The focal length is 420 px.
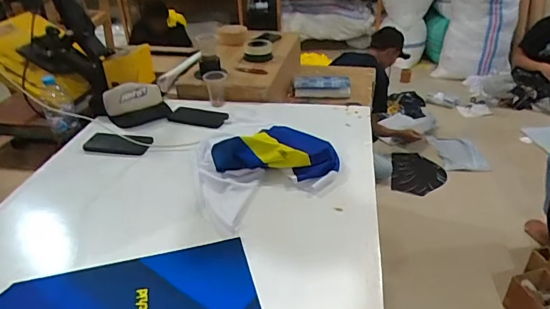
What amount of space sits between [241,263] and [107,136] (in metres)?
0.56

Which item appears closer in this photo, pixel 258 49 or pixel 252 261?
pixel 252 261

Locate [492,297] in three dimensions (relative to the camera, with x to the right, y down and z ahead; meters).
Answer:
(0.879, 0.576, 1.713)

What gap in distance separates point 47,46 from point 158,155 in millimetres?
730

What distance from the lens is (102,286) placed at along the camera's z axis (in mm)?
707

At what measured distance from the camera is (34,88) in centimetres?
137.1

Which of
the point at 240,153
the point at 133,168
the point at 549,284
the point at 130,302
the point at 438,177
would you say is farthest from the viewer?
the point at 438,177

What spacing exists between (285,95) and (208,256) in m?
0.91

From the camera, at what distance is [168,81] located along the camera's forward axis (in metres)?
1.70

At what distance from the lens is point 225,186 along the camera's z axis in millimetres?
924

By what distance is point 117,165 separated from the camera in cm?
107.7

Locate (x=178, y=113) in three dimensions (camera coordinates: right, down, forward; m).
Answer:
(-0.290, -0.124, 1.275)

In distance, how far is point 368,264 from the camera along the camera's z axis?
0.75 metres

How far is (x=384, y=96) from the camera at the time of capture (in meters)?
2.31

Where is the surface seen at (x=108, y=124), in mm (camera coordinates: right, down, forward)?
(-456, -83, 1159)

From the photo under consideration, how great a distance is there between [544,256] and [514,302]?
0.22 metres

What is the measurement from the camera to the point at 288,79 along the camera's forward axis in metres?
1.50

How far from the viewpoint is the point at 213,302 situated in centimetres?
68.0

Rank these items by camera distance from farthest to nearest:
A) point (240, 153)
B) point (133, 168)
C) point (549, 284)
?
point (549, 284)
point (133, 168)
point (240, 153)

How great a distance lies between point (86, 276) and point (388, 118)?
7.319 feet

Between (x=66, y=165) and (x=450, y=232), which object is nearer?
(x=66, y=165)

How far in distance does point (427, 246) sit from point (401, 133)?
86.7 cm
